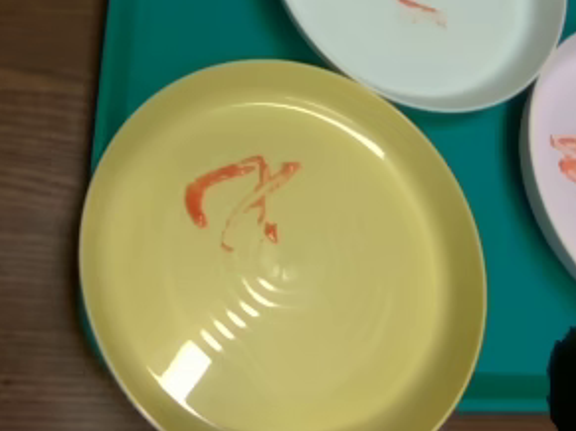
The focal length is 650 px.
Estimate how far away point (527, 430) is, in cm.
31.2
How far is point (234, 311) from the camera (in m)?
0.279
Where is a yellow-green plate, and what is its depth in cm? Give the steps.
Location: (284, 258)
Opposite edges: (82, 270), (483, 270)
Size in the image = 483 - 82 = 401 px
Real size ≈ 18.2 cm
Depth = focal length × real size / size in the image = 650 × 18.2 / 401 = 29.5 cm
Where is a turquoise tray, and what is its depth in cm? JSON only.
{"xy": [194, 18], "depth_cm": 33.5}
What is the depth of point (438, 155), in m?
0.316
